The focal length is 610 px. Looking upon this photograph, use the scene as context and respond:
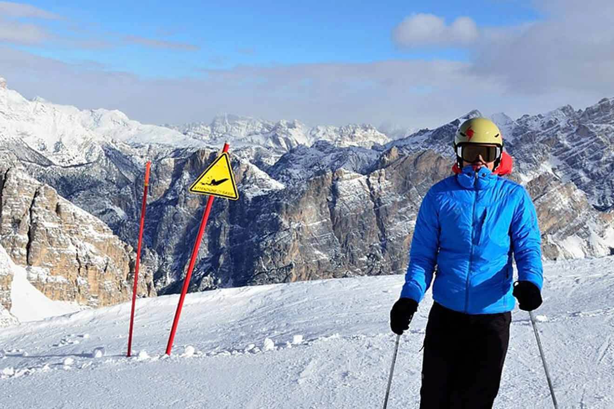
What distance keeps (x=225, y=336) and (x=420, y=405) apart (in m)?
7.97

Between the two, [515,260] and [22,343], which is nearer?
[515,260]

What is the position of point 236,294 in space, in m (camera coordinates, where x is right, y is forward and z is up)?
(-1.87, 16.11, -2.39)

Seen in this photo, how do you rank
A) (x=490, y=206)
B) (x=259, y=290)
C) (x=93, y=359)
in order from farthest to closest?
1. (x=259, y=290)
2. (x=93, y=359)
3. (x=490, y=206)

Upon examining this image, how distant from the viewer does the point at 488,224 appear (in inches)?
174

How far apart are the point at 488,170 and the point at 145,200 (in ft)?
30.0

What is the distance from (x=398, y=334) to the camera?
4.80 meters

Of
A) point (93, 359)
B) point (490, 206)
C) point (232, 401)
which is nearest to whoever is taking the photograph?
point (490, 206)

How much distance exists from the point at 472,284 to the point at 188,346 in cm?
715

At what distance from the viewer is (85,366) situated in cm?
947

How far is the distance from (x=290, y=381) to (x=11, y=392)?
3.88m

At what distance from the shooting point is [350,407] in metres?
6.85

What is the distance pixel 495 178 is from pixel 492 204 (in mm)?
233

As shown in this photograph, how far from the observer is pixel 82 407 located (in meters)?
7.47

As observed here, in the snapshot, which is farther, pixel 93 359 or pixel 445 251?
pixel 93 359

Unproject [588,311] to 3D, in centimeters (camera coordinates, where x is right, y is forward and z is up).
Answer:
(471, 1016, -180)

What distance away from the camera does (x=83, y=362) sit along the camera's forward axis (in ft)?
32.7

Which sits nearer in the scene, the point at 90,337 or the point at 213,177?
the point at 213,177

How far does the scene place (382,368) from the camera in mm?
8023

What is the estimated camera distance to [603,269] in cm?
1483

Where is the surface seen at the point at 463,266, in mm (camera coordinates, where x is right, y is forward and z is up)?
(1148, 4461, -457)

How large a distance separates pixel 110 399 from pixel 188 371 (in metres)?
1.22

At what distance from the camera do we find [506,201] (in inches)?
175
